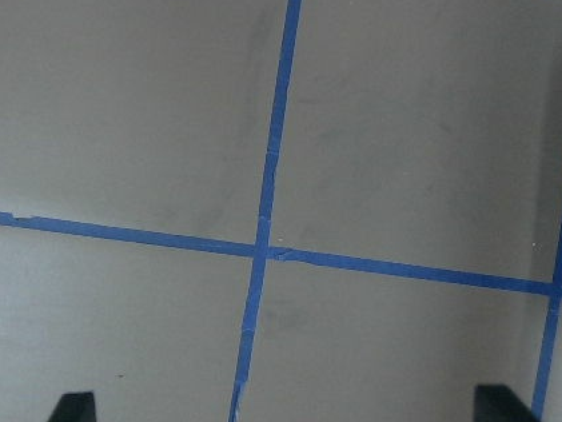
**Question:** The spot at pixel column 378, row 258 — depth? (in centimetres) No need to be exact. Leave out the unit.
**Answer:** 49

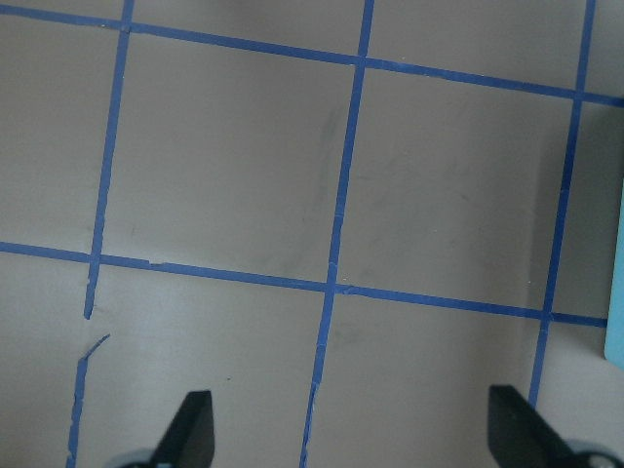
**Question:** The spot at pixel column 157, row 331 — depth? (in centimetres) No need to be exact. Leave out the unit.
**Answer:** 47

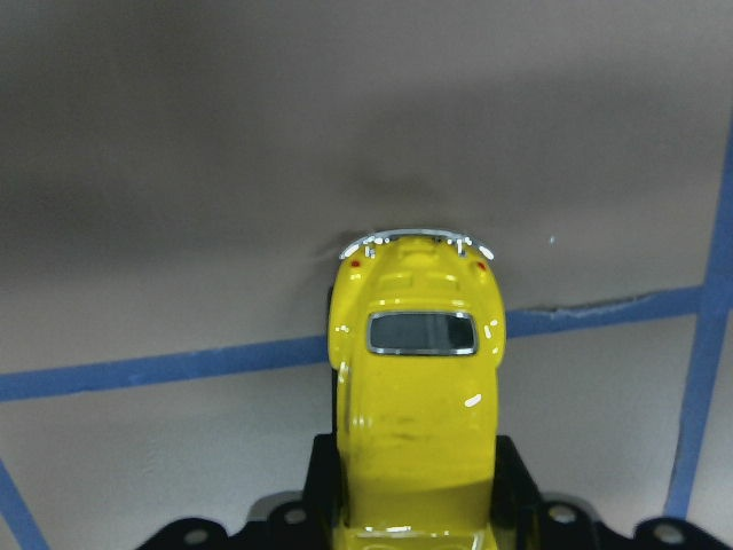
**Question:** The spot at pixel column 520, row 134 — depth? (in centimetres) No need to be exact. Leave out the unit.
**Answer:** 14

